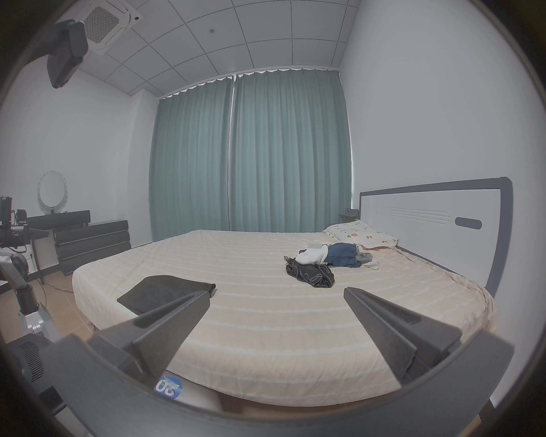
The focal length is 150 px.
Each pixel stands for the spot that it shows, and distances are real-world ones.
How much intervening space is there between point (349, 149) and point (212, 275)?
212.8 centimetres

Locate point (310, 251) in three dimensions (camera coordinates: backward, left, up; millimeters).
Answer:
(-711, -190, -163)

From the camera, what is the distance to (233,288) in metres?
0.544

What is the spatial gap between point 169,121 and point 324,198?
2.939 m

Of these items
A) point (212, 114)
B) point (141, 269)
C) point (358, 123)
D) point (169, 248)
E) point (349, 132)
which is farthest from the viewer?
point (212, 114)

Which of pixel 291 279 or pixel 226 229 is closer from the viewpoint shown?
pixel 291 279

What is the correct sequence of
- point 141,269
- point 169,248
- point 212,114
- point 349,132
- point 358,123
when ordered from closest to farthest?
point 141,269, point 169,248, point 358,123, point 349,132, point 212,114

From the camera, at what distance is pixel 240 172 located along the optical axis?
6.507 ft

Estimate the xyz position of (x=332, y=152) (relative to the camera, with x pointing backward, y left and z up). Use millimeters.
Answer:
(-1804, -809, 899)

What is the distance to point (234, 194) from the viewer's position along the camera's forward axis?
203.0 centimetres

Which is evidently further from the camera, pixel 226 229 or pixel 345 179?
pixel 226 229

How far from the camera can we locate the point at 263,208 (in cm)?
200.7

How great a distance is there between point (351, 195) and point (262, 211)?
4.054ft

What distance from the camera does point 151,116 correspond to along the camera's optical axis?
1926mm

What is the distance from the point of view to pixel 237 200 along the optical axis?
203.6cm

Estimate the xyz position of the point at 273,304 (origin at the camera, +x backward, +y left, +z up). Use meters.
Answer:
(-0.454, -0.003, -0.287)

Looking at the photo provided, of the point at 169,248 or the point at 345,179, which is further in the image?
the point at 345,179

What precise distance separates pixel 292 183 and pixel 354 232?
3.604ft

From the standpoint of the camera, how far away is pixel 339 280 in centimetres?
58.0

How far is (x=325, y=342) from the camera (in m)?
0.283

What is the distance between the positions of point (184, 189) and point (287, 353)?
2.448 meters

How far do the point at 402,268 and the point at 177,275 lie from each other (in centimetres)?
113.7

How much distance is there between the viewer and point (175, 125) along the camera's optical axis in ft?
6.579
